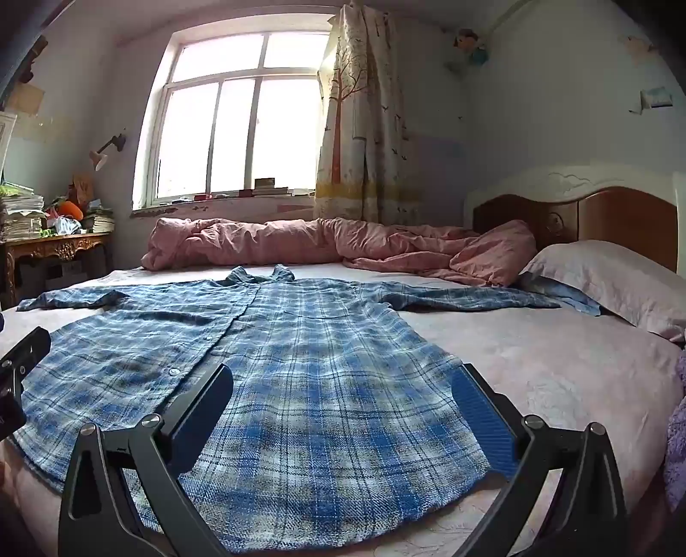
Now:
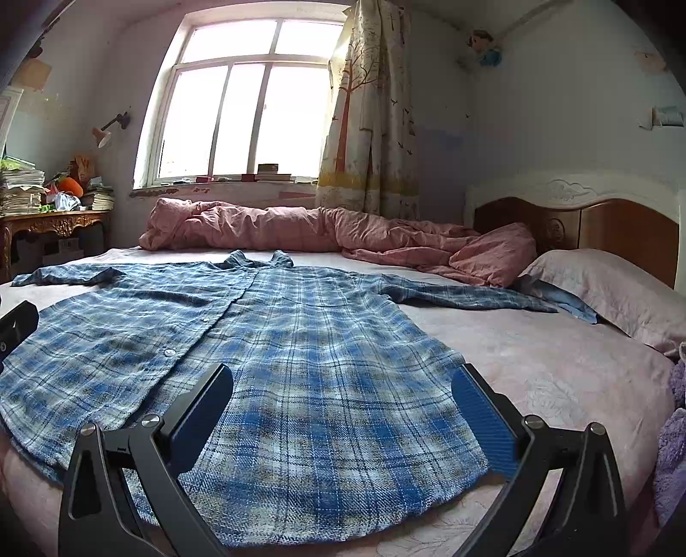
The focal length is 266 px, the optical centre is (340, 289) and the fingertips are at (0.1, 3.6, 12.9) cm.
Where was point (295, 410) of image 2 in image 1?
[294, 423]
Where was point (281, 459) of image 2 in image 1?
[280, 469]
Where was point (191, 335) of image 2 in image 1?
[194, 354]
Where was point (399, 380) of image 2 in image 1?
[398, 388]
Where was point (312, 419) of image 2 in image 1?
[311, 431]
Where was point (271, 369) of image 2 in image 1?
[272, 384]
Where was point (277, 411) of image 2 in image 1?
[277, 424]
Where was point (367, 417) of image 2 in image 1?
[365, 426]
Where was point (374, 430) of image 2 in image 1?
[371, 439]
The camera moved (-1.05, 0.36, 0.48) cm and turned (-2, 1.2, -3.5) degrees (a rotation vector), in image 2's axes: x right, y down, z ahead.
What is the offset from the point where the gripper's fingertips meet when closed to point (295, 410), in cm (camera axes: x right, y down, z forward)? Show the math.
In image 1: (294, 423)
Lens distortion: large, but it has little effect on this depth
Corrected for the turn = (294, 423) rotated by (2, -1.2, 3.5) degrees = (281, 409)
Shift in x = 281 - 295 = -14 px
Pixels from centre = 281 - 340 = -59 px
Depth = (focal length · move right - pixels from centre · move ahead) / shift = (266 · (-1.05) - (-59) · 0.48) / (-14) = (-279.3 - (-28.32)) / (-14) = -250.98 / (-14) = 17.9 cm
Right of the camera ≈ -3.4 cm
Down from the camera ≈ 8.9 cm
Offset = (right, down, depth) - fingertips = (-3.4, 8.9, 17.9) - (0.1, 3.6, 12.9) = (-3.5, 5.3, 5.0) cm
Would closing now pinch that exact spot? no
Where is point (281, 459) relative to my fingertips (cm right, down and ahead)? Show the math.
In image 1: (280, 469)
Lens distortion: too large to triangulate
Estimated depth ≈ 12.5 cm
Right of the camera ≈ -3.4 cm
Down from the camera ≈ 9.6 cm
Offset = (right, down, depth) - fingertips = (-3.4, 9.6, 12.5) - (0.1, 3.6, 12.9) = (-3.5, 6.0, -0.4) cm
Would closing now pinch that exact spot? no
